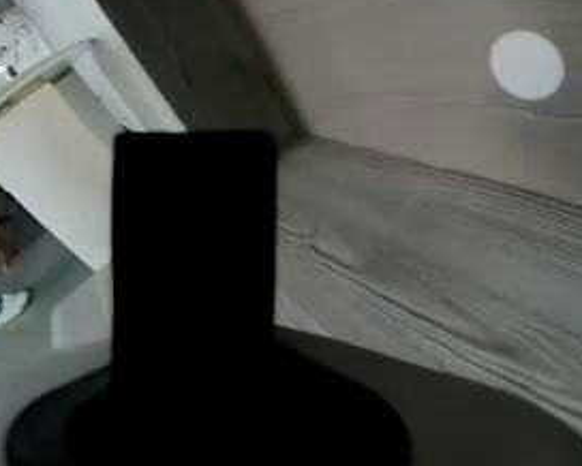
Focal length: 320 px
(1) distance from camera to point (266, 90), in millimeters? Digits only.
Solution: 409
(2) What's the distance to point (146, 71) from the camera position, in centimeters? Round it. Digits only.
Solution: 31
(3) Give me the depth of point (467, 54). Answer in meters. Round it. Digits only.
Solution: 0.20
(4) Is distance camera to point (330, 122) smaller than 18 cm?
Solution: no
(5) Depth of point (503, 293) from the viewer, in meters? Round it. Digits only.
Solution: 0.22
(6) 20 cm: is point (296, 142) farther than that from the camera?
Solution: yes
